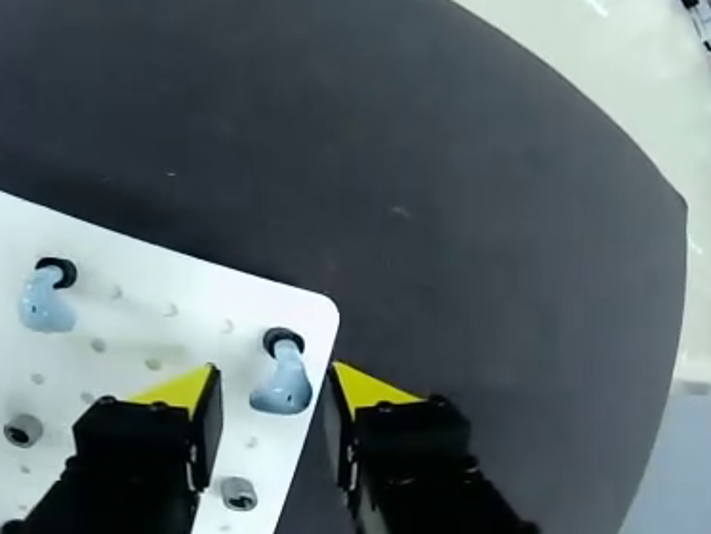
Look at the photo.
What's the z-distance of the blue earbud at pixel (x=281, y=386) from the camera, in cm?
10.3 centimeters
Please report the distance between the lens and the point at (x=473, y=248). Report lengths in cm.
17.7 centimeters
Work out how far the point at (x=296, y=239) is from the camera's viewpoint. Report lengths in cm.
14.6 centimeters
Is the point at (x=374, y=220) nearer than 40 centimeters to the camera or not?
Yes
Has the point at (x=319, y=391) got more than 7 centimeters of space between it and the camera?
Yes
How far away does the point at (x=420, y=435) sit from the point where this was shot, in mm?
87 millimeters
